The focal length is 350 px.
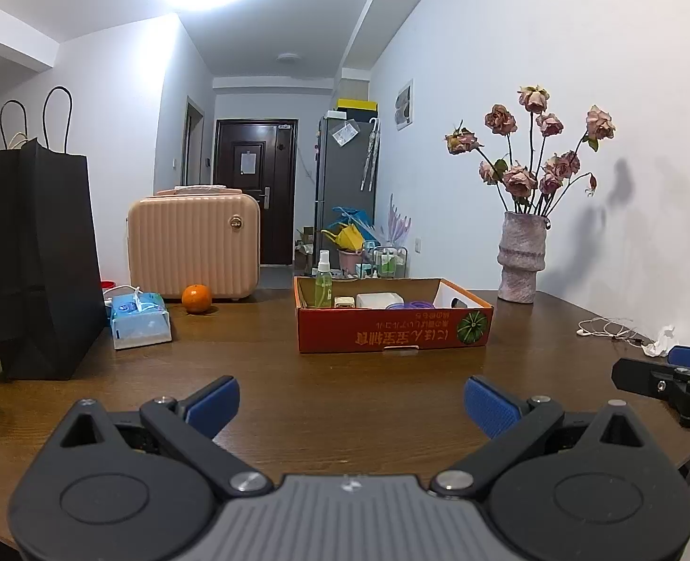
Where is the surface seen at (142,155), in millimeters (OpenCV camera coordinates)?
(-1690, -1055, 2469)

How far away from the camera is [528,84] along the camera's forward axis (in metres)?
1.03

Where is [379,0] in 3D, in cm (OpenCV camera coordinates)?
(24.5, -213.2, 205.1)

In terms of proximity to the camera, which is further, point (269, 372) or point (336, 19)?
point (336, 19)

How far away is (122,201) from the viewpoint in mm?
2515

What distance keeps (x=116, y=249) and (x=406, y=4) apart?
309.3 cm

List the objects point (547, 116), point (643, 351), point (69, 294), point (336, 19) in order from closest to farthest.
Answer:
point (69, 294)
point (643, 351)
point (547, 116)
point (336, 19)

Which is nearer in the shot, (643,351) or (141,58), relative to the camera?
(643,351)

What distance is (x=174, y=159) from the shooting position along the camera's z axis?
9.933ft

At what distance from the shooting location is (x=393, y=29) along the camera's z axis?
2511 mm

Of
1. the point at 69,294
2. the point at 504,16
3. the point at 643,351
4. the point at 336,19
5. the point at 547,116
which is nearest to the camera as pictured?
the point at 69,294

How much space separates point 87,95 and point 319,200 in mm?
2534

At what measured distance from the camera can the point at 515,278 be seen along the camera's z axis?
863 millimetres

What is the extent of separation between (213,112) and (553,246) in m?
4.82

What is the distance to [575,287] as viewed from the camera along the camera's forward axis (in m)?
0.89

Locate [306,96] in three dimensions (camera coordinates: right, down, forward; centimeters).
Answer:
(-57.0, -266.7, 459.8)

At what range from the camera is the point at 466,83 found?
150.7cm

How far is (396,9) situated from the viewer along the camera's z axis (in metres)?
2.15

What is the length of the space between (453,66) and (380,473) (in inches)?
78.25

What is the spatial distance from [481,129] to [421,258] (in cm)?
95.1

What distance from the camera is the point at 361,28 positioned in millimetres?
2550

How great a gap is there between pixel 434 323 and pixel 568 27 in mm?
1084

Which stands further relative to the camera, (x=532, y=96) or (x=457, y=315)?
(x=532, y=96)
